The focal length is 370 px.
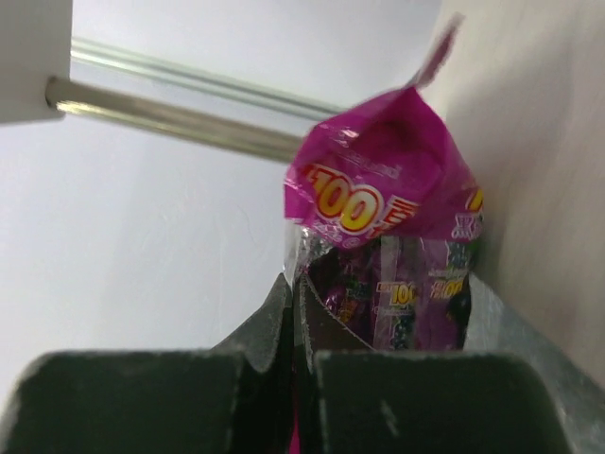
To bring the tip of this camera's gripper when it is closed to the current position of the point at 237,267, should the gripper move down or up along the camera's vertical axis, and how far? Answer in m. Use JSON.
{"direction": "down", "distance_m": 0.050}

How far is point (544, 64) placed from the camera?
0.160m

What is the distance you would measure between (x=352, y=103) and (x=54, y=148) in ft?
1.746

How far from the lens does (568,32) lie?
15.0cm

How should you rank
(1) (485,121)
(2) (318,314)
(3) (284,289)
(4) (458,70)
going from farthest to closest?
(4) (458,70), (1) (485,121), (3) (284,289), (2) (318,314)

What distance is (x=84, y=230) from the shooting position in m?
0.637

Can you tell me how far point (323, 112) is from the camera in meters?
0.691

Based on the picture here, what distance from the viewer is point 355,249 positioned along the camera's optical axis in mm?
146

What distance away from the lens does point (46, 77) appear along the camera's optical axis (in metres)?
0.257

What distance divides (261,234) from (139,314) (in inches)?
9.98

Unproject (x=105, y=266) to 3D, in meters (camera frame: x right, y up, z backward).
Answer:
(-0.339, -0.066, -0.637)

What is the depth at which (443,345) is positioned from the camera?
156mm

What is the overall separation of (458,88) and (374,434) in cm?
25.7

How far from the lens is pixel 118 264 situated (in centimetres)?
64.1

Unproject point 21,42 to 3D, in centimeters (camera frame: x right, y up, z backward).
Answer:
(-17.4, 11.6, -22.8)

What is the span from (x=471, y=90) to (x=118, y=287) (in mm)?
619

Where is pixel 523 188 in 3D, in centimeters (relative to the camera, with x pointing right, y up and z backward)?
(9.4, 1.7, -15.5)

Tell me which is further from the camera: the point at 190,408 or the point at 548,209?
the point at 548,209

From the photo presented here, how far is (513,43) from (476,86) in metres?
0.032

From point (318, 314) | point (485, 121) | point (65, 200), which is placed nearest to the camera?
point (318, 314)

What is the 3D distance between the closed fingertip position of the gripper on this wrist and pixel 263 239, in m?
0.533

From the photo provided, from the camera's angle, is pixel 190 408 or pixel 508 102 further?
pixel 508 102

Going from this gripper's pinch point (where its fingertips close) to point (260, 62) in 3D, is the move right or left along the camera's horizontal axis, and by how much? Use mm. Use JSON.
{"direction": "left", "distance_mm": 63}

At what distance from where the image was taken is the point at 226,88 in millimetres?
668

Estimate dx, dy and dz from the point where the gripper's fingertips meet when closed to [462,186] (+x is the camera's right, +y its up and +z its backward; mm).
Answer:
(68, 38, -2)

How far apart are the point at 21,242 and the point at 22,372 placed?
21.4cm

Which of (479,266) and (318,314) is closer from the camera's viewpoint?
(318,314)
